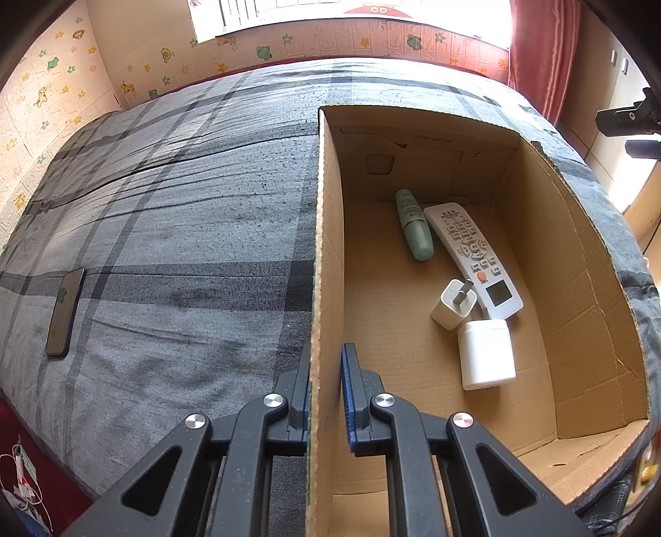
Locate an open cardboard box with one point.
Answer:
(578, 289)

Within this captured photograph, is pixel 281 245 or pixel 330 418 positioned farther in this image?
pixel 281 245

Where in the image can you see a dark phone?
[66,311]

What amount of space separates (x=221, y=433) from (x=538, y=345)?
0.860 feet

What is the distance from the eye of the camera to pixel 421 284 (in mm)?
216

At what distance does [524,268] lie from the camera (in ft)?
0.695

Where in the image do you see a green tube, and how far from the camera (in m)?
(413,225), 0.225 m

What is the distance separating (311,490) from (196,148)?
1.756 ft

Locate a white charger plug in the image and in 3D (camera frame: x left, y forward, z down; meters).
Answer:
(452, 303), at (-0.096, 0.176, 0.014)

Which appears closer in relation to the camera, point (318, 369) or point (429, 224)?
point (318, 369)

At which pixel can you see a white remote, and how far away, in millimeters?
[474,256], 206 millimeters

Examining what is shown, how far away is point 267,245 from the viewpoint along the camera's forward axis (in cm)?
25.5

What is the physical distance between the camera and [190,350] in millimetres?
202

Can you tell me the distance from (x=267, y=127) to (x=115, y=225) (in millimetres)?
321

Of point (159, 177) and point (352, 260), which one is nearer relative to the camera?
point (352, 260)

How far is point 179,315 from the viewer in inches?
8.74

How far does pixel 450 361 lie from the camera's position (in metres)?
0.181

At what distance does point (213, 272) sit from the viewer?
0.245 meters

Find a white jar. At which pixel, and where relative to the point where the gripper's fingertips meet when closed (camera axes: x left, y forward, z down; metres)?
[488,355], offset (-0.119, 0.024, 0.016)

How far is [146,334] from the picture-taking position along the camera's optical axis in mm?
213

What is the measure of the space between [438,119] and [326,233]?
181mm

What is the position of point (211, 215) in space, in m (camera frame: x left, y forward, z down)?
(0.145, 0.292, -0.090)

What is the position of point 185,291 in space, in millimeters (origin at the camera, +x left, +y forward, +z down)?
(146, 236, 6)
